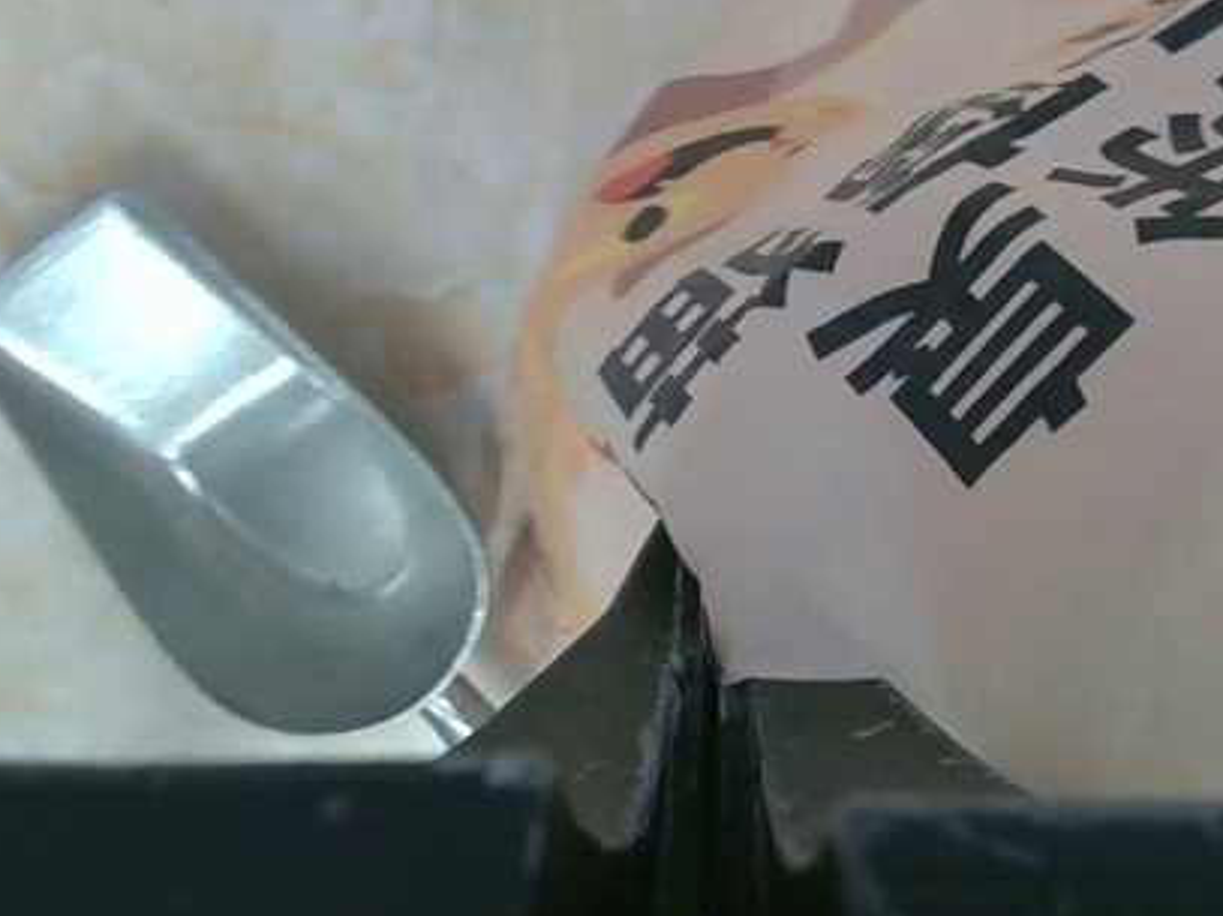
Please, the length of the scoop?
A) 144 mm
B) 78 mm
C) 268 mm
A
What's the distance from my viewpoint to the scoop?
A) 227 mm
B) 341 mm
B
How wide does the hand have to open to take the scoop?
A) 75 mm
B) 131 mm
A
